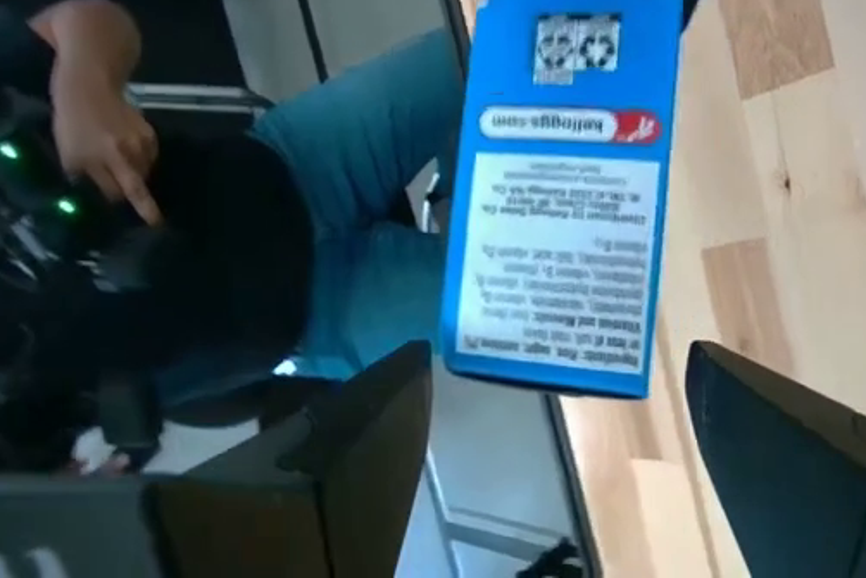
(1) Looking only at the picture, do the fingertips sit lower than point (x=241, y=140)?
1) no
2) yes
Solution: 2) yes
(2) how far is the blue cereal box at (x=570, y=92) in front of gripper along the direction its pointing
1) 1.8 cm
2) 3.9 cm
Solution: 1) 1.8 cm
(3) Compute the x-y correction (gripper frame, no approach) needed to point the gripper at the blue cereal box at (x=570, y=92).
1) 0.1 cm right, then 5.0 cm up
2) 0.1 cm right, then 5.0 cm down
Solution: 1) 0.1 cm right, then 5.0 cm up
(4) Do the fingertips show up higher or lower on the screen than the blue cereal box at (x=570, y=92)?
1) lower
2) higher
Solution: 1) lower
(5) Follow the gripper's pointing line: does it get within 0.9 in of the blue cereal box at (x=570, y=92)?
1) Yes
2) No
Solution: 2) No
